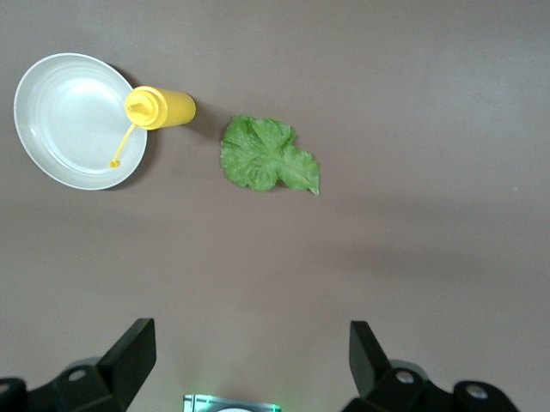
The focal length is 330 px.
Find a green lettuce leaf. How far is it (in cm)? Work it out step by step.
Position in the image: (268, 154)
Endpoints: (220, 151), (313, 157)
Size in the image = sqrt((313 - 220)^2 + (157 - 151)^2) = 93 px
Physical size: about 14.4 cm
Distance = focal length * physical size / size in the image = 330 * 14.4 / 93 = 51.1 cm
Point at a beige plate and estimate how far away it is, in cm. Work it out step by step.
Position in the image: (70, 120)
Endpoints: (55, 54), (101, 189)
Size in the image = sqrt((101 - 55)^2 + (189 - 54)^2) = 143 px
Physical size: about 20.0 cm
Distance = focal length * physical size / size in the image = 330 * 20.0 / 143 = 46.2 cm
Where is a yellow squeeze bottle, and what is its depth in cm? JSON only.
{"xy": [164, 106], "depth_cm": 37.5}
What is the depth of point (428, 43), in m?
0.470
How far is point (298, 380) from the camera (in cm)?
64.1
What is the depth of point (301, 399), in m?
0.654
